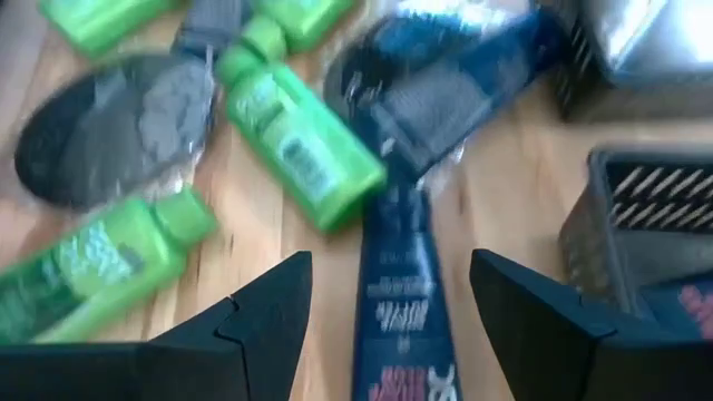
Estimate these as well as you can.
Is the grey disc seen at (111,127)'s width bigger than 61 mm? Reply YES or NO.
YES
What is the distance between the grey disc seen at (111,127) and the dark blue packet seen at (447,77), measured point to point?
0.162 m
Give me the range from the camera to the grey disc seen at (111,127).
0.174 m
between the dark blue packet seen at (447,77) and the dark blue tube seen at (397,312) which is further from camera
the dark blue packet
